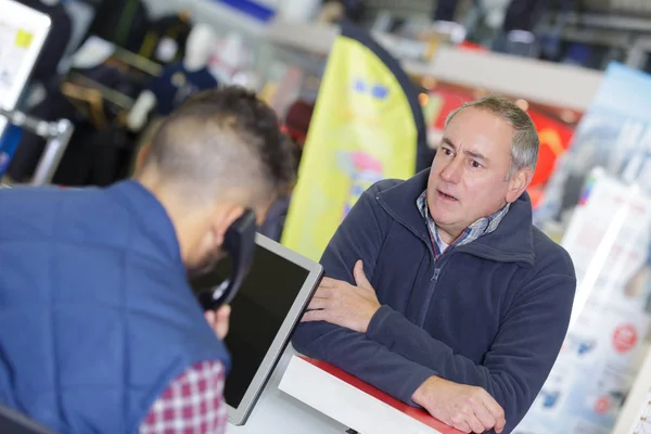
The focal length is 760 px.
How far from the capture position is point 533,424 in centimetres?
335

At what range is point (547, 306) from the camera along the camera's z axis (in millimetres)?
1665

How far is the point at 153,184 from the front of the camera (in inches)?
38.1

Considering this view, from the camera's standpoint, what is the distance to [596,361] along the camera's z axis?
3.35 metres

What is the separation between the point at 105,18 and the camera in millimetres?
7199

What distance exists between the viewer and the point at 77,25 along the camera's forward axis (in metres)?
7.34

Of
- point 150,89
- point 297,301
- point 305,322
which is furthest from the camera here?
point 150,89

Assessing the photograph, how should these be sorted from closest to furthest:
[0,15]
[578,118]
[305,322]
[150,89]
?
[305,322] < [0,15] < [578,118] < [150,89]

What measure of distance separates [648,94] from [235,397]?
8.88ft

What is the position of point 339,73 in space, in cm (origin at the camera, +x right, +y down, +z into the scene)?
(6, -59, 315)

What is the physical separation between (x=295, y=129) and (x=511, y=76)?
1.37m

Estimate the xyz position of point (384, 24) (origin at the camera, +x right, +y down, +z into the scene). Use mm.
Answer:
(579, -1884, 7473)

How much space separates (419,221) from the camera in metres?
1.80

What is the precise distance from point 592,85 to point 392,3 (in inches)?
163

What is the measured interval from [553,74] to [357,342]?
3072mm

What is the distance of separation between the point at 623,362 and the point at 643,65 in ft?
9.48

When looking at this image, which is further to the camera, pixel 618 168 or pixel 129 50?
pixel 129 50

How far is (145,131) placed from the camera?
20.5ft

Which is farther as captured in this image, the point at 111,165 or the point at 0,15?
the point at 111,165

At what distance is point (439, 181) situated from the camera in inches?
68.0

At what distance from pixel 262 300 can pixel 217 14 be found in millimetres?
6948

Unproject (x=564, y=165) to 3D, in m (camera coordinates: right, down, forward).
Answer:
(1.14, -0.25, 3.63)

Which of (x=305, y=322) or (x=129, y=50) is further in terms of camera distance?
(x=129, y=50)
